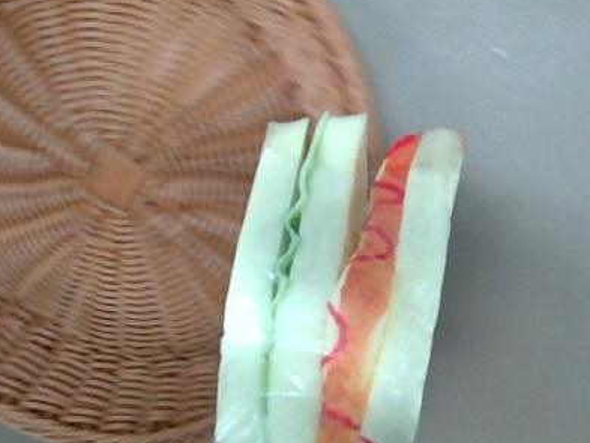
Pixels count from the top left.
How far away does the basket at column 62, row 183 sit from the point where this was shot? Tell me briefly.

About 34.8 cm.

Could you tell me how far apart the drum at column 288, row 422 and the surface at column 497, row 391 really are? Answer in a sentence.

I don't see the drum anywhere in the frame.

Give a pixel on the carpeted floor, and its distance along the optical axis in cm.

This image doesn't seem to have a carpeted floor in it.

